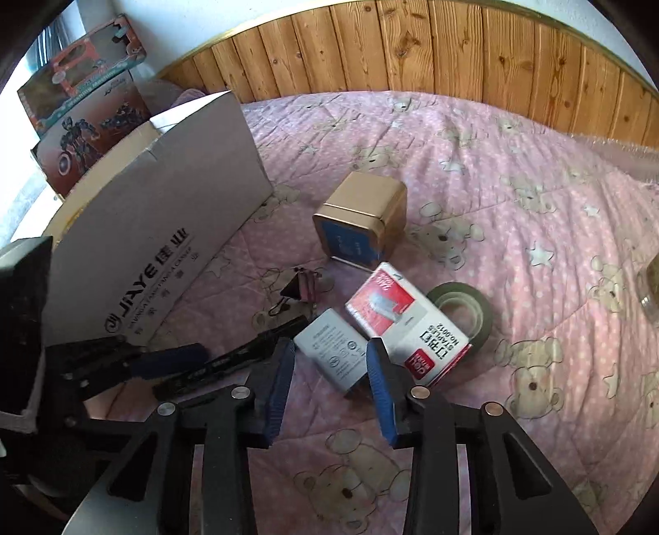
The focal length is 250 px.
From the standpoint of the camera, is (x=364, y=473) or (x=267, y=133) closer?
(x=364, y=473)

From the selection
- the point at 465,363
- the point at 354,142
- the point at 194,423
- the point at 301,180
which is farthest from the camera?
the point at 354,142

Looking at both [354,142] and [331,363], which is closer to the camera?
[331,363]

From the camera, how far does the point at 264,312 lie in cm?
17.5

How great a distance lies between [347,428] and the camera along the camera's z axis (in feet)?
0.406

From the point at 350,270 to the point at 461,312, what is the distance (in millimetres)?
82

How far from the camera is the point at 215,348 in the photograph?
166 mm

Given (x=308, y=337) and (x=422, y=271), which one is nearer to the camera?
(x=308, y=337)

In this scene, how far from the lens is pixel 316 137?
1.021ft

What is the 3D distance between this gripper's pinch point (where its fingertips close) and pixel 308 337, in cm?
1.4

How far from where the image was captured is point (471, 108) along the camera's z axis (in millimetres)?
302

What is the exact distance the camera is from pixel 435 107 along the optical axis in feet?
1.031

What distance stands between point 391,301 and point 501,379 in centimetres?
8.6

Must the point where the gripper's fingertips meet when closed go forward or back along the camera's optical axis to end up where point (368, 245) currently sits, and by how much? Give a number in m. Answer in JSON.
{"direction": "forward", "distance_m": 0.025}

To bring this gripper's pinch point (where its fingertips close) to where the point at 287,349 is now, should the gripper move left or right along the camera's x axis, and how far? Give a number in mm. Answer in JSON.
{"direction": "left", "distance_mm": 20}

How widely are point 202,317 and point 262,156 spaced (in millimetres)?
237

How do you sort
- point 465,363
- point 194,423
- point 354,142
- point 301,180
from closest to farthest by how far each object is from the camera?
point 194,423 < point 465,363 < point 301,180 < point 354,142

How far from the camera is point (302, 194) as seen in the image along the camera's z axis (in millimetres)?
240

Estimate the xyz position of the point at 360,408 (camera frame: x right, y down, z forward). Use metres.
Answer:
(0.017, 0.072, 0.129)

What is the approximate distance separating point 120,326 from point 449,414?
0.219m

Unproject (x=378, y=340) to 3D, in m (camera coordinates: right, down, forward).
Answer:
(0.023, 0.029, 0.117)

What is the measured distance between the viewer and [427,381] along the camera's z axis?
4.43 inches

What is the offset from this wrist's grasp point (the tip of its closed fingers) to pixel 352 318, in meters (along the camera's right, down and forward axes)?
(0.014, -0.012, 0.030)

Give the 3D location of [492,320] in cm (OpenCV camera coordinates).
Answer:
(10.0, 2.6, 13.1)

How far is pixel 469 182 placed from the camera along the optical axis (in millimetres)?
210

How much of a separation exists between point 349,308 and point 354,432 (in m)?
0.073

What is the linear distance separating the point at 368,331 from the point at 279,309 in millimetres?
68
